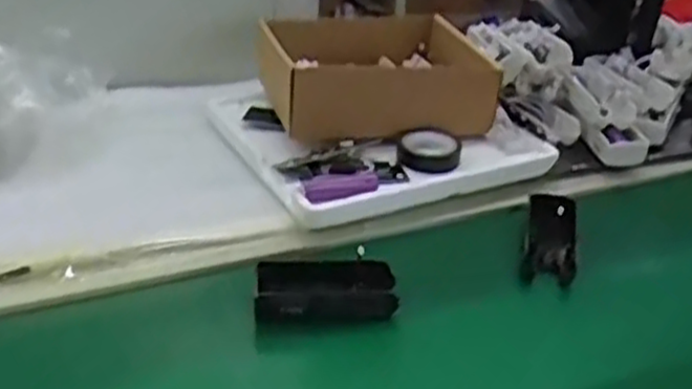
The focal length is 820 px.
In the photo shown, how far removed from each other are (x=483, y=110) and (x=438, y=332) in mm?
256

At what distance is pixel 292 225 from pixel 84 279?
0.562 feet

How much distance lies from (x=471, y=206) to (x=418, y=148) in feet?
0.23

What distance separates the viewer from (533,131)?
0.79 metres

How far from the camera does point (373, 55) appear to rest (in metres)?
0.87

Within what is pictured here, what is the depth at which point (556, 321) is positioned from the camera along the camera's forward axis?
61.4cm

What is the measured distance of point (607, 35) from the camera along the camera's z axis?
91.4 cm

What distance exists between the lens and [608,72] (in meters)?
0.83

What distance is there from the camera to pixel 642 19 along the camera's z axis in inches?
34.67

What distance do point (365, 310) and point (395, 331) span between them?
28mm

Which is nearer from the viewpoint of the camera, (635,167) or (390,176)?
(390,176)

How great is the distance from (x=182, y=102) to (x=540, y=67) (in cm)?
37.3

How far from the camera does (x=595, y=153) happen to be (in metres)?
0.81

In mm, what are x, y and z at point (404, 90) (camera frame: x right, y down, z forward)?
(53, -95, 744)

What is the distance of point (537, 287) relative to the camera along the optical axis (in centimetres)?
65.3

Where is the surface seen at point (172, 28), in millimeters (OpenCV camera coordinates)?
(-181, -173, 851)

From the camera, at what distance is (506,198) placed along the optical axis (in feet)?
2.41

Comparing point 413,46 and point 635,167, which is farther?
point 413,46

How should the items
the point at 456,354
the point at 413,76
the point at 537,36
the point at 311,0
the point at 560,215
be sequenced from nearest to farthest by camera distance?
the point at 456,354
the point at 560,215
the point at 413,76
the point at 537,36
the point at 311,0

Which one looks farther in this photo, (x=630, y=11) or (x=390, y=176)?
(x=630, y=11)

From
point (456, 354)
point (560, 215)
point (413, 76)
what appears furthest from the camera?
point (413, 76)

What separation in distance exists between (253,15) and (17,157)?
0.31 m

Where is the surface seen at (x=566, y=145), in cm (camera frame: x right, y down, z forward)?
(22.2, -5.0, 82.2)
